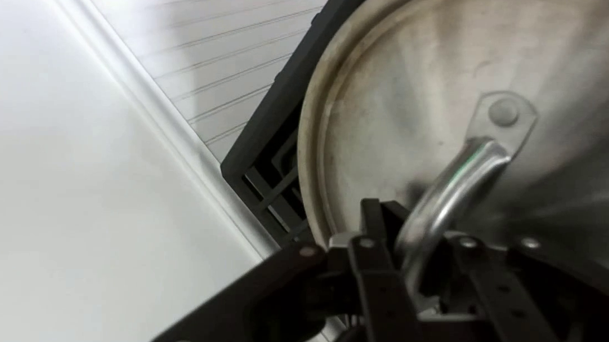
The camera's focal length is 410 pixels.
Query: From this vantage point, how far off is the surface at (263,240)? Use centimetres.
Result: 59.9
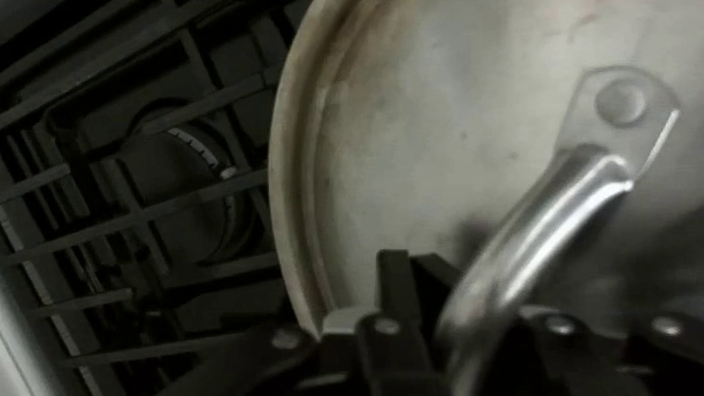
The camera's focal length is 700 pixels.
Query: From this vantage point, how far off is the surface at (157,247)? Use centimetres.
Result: 50.3
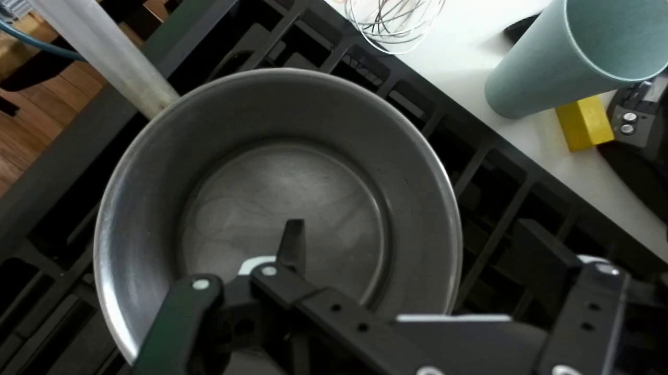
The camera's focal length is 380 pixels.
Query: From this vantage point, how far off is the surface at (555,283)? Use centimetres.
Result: 12.9
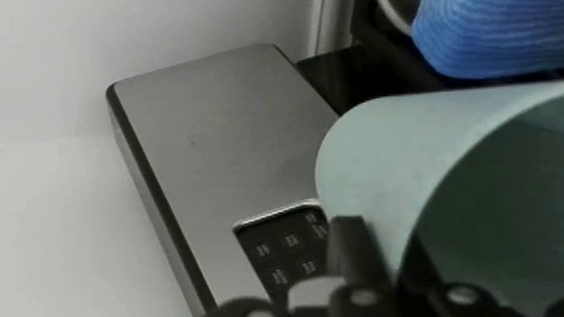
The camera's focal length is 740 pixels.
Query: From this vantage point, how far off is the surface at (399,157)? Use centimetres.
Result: 16.9
